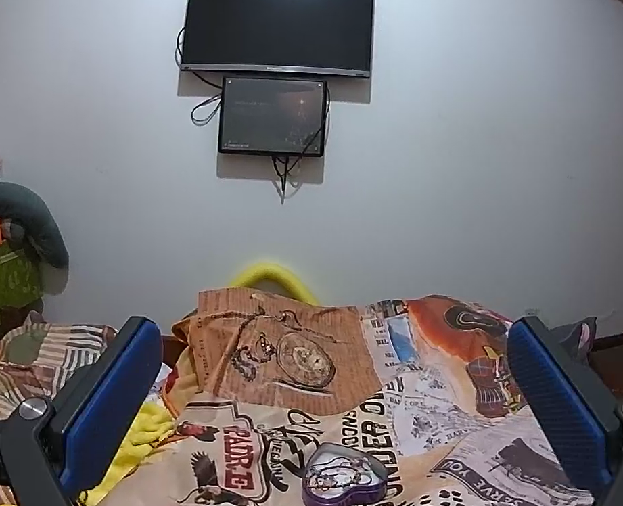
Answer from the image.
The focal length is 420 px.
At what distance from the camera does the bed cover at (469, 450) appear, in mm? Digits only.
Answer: 452
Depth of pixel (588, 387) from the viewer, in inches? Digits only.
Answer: 3.1
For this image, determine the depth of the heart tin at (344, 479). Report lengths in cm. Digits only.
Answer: 44.3
